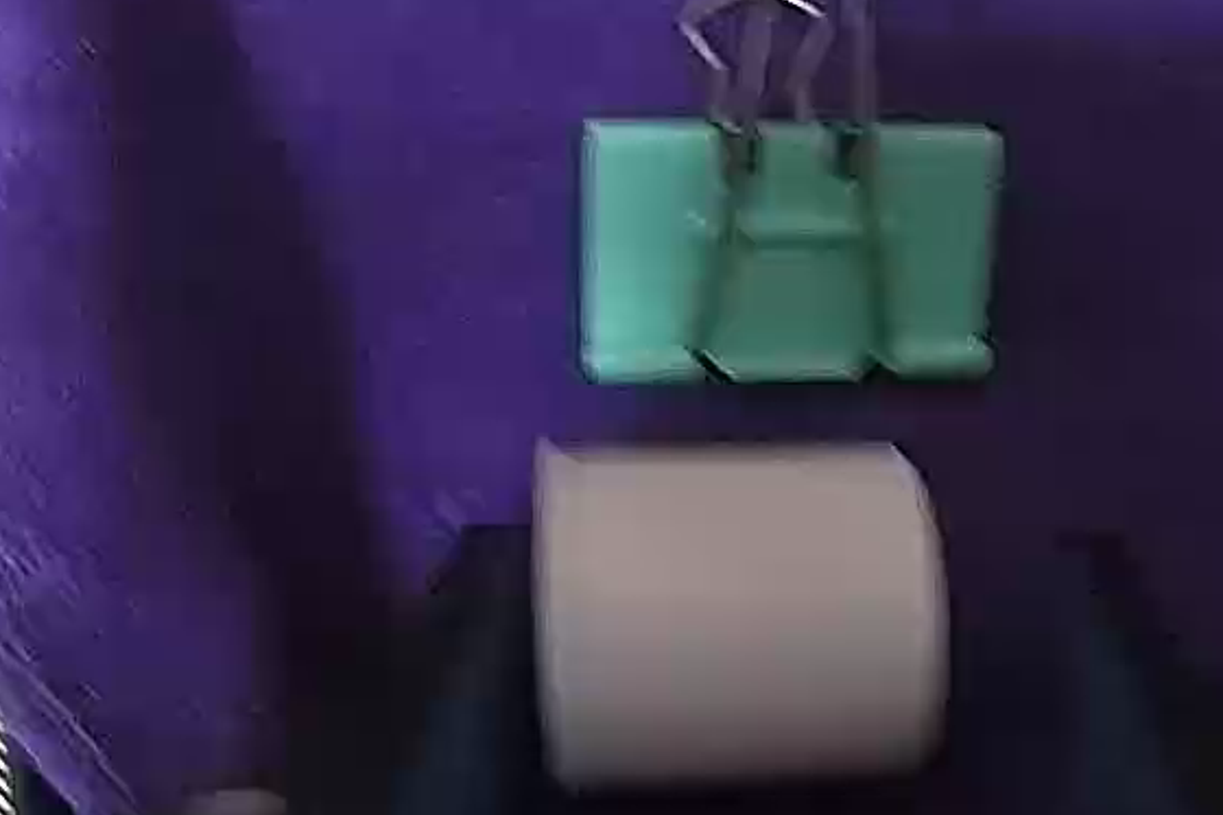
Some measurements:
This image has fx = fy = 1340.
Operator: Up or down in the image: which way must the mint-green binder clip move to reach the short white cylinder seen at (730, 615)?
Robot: down
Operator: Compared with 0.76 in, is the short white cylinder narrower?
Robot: no
